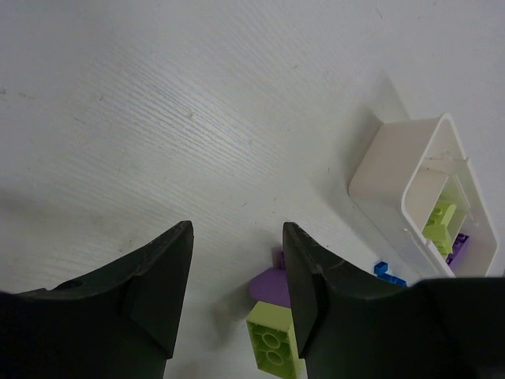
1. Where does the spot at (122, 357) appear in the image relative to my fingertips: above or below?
Below.
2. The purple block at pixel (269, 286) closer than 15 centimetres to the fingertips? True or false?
True.
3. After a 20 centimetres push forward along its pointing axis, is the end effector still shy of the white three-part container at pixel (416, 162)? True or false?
False.
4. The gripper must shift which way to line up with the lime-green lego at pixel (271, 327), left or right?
Right.
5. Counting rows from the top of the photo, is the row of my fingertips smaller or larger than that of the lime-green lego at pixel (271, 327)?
Smaller.
